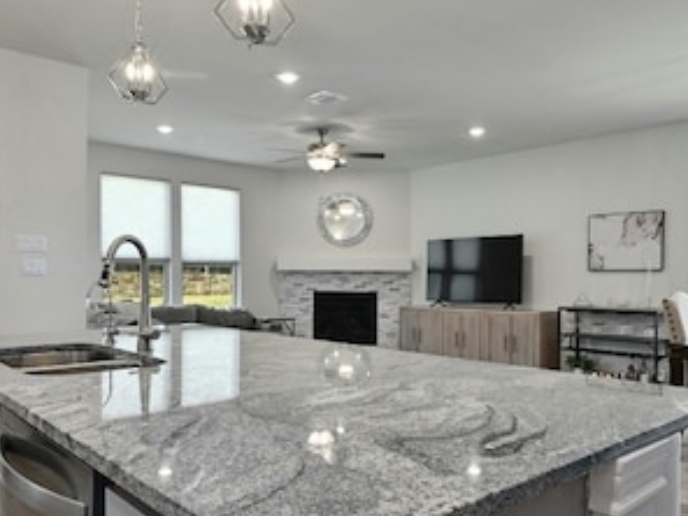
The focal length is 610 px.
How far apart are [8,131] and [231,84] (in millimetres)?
1663

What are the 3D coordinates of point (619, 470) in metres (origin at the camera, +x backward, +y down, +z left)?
(-1.03, 0.36, -0.46)

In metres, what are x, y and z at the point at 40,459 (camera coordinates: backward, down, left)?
(-1.15, 0.39, 0.59)

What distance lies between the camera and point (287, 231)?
8459 millimetres

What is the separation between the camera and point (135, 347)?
84.4 inches

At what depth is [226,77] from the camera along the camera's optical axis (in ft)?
15.2

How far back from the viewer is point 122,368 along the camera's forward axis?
1.80 meters

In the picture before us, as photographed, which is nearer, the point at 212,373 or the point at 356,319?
the point at 212,373

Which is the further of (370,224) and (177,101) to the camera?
(370,224)

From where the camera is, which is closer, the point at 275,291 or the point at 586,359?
the point at 586,359

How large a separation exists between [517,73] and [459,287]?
363 cm

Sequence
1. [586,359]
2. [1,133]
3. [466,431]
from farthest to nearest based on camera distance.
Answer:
1. [586,359]
2. [1,133]
3. [466,431]

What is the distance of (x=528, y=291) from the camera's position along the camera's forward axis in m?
7.27

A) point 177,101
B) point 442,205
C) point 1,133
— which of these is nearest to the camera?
point 1,133

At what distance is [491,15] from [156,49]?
2167mm

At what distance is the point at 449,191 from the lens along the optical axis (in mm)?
8127

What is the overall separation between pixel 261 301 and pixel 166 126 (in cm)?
294

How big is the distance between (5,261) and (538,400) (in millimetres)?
3709

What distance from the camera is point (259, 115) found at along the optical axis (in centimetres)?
566

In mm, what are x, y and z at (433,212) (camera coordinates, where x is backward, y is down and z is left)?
(-8319, -610, -1197)

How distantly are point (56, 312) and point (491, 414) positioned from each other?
3758mm

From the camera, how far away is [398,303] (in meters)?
8.48

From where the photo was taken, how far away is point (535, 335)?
685 centimetres
